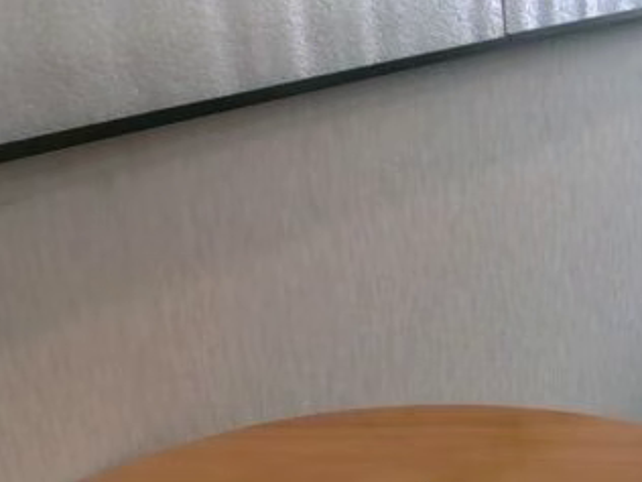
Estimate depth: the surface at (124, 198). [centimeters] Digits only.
57.9

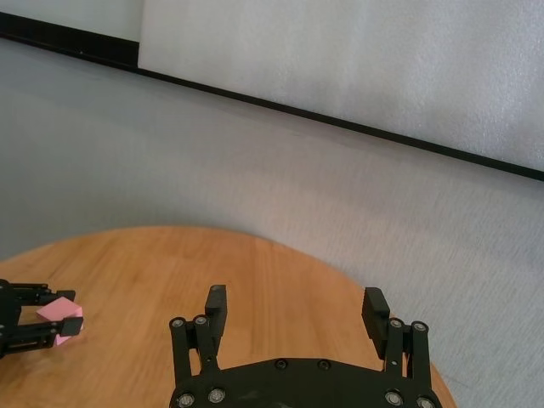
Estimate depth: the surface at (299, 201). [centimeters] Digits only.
59.1

